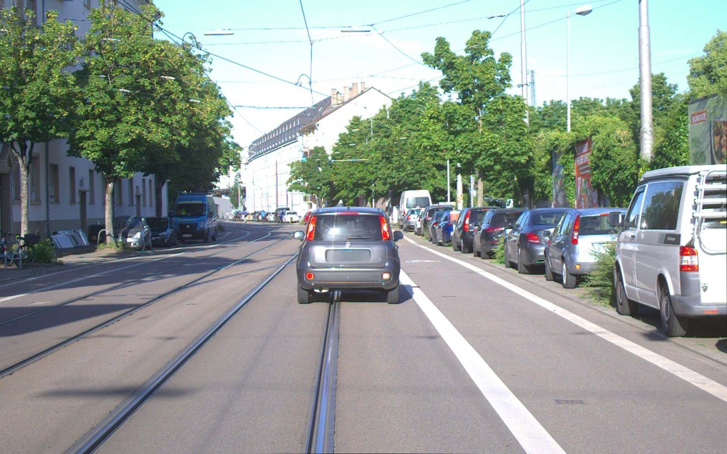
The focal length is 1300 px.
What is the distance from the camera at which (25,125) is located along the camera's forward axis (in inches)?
1480

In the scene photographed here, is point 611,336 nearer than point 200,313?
Yes

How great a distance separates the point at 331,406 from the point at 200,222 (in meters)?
58.5

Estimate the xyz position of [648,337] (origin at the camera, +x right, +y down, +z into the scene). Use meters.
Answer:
(3.48, 1.38, 15.72)

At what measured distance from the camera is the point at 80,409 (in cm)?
989

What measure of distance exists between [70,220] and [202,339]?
41.5m

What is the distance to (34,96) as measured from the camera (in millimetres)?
37453

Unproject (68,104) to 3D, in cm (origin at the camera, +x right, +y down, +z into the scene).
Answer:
(-856, -342, 3799)

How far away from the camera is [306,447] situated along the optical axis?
26.9ft

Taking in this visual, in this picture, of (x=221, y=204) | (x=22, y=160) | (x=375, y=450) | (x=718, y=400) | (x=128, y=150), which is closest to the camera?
(x=375, y=450)

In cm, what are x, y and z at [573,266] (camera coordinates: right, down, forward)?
(394, 82, 2410)

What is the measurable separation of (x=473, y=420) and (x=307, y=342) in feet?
17.6

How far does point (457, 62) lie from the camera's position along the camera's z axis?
48.0 m

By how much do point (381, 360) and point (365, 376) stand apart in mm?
1332

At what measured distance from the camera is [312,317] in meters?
18.0

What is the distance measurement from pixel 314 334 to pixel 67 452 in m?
7.51

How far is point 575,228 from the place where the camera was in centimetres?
2481

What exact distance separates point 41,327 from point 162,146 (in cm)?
3649

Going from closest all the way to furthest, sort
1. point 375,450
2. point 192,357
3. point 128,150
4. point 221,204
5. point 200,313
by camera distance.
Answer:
point 375,450 < point 192,357 < point 200,313 < point 128,150 < point 221,204

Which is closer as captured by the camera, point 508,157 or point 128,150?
point 508,157

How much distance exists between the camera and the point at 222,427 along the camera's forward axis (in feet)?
29.6

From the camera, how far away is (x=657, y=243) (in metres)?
16.2

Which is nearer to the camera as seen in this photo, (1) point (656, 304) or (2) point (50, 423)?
(2) point (50, 423)
